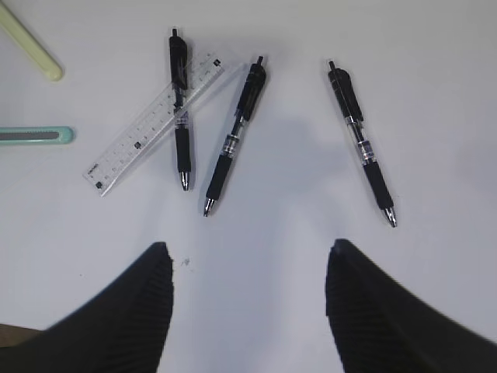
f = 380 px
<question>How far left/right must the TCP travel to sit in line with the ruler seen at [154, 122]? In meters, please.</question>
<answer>left by 0.077 m</answer>
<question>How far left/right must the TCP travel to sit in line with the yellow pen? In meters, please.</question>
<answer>left by 0.218 m</answer>
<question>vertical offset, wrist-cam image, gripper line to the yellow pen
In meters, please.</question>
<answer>up by 0.052 m</answer>
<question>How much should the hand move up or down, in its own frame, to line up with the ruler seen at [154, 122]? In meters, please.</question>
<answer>down by 0.026 m</answer>
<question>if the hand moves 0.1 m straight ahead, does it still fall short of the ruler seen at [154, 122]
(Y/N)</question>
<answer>Y</answer>
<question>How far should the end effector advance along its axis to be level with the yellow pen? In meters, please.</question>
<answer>0.294 m</answer>
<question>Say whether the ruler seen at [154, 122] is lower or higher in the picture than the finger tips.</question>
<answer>higher</answer>
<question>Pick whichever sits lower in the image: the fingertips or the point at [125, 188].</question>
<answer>the fingertips</answer>
